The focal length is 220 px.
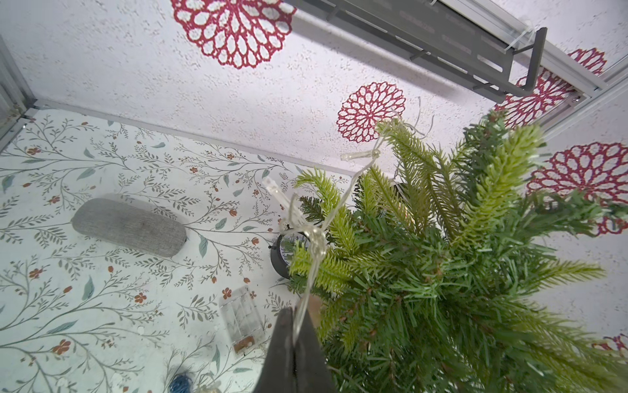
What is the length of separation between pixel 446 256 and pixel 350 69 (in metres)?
0.42

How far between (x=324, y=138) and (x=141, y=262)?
0.47m

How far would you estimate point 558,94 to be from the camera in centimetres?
53.9

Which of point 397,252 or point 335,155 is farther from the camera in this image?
point 335,155

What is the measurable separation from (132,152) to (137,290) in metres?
0.27

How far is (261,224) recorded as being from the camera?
0.47 metres

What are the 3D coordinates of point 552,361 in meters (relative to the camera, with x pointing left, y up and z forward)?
(-0.152, -0.093, 0.131)

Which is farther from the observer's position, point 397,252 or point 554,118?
point 554,118

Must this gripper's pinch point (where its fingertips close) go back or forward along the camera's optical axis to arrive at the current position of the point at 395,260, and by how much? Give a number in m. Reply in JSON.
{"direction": "forward", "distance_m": 0.070}

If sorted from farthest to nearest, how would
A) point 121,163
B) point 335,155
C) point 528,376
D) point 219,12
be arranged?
point 335,155, point 121,163, point 219,12, point 528,376

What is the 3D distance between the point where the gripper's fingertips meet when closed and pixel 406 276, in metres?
0.09

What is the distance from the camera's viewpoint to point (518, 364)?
0.445ft

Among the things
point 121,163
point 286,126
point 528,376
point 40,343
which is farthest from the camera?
point 286,126

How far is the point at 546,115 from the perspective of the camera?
1.899 ft

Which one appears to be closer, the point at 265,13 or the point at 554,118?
the point at 265,13

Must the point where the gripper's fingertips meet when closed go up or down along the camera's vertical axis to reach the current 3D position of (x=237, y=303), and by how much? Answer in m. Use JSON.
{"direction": "down", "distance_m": 0.120}

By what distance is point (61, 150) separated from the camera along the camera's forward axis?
16.15 inches

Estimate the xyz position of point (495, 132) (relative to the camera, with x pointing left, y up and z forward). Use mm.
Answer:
(-124, 37, 138)

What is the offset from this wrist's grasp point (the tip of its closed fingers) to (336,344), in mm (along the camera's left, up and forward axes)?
(-27, -52, 65)

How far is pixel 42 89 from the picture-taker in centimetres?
46.5

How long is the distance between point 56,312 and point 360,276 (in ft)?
1.33

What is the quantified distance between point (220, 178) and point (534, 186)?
33.57 inches

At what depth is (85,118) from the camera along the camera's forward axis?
0.46 metres

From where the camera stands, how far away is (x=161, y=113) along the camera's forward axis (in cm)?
52.3

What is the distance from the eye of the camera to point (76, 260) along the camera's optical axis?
1.090 feet

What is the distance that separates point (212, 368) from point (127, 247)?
0.713 feet

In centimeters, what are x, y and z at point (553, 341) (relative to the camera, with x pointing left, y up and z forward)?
(-16.2, -8.7, 13.9)
